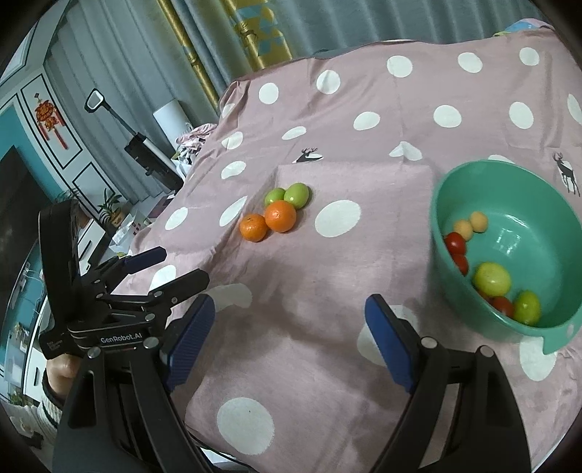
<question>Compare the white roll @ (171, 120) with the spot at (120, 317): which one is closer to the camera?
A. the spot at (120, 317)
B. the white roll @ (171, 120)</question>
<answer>A</answer>
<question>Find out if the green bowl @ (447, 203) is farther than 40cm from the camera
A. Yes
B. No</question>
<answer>B</answer>
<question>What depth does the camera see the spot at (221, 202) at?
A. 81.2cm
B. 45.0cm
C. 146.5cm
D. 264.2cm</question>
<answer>B</answer>
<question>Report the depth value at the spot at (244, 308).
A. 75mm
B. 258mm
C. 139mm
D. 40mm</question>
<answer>B</answer>
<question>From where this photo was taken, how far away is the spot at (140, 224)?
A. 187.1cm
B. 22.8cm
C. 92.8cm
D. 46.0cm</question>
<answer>C</answer>
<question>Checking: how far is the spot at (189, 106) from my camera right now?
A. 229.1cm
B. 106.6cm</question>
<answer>B</answer>
